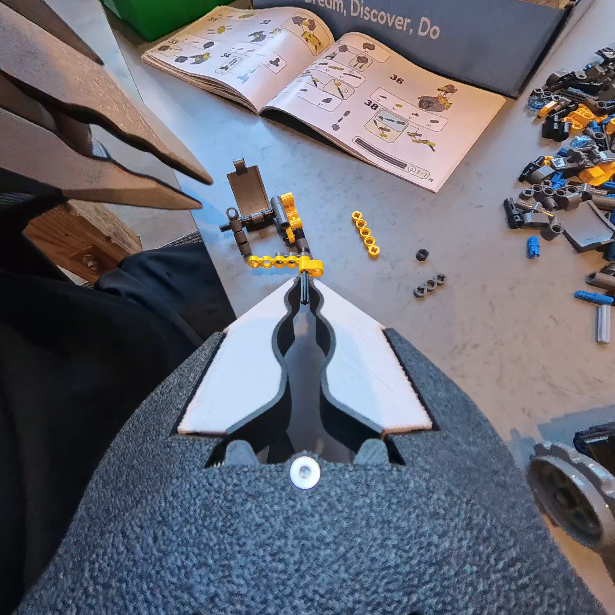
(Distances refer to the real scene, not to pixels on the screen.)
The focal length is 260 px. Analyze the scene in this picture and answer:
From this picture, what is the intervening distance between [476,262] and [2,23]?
0.26 meters

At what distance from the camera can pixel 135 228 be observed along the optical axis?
1.10m

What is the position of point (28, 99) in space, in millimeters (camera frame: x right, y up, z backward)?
(-135, 100, -124)

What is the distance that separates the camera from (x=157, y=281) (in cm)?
30.9

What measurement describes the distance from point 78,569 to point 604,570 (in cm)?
19.7

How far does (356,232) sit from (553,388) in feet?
0.48

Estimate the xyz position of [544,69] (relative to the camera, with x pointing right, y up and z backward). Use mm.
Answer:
(217, 218, -237)

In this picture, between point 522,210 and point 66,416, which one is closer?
point 66,416

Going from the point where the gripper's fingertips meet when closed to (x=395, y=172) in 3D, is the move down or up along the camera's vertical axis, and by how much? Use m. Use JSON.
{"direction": "up", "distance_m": 0.094}

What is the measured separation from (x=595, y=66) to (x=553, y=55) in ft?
0.14

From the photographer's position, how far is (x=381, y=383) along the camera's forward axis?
7.6 centimetres

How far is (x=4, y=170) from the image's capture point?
0.12 m

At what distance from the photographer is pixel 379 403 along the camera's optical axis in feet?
0.23

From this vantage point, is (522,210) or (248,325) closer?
(248,325)

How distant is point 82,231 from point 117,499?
997 mm

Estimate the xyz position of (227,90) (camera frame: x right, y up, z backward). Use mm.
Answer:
(-77, 210, -249)

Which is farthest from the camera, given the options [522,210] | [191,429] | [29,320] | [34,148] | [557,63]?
[557,63]

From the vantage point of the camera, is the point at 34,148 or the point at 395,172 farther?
the point at 395,172

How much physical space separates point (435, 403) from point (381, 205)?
6.50 inches

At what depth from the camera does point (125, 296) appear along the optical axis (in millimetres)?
291

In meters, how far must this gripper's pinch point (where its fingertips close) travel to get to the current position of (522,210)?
0.16

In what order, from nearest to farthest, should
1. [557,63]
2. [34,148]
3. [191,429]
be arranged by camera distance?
[191,429] < [34,148] < [557,63]

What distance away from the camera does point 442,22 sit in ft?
0.71

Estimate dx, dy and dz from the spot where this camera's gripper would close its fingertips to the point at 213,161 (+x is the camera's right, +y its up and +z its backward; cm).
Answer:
(-8.3, 11.6, -7.7)

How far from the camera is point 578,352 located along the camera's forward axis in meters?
0.15

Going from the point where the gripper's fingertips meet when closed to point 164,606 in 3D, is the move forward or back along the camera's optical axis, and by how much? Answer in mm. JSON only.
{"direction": "back", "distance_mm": 116}

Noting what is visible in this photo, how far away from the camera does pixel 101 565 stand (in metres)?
0.04
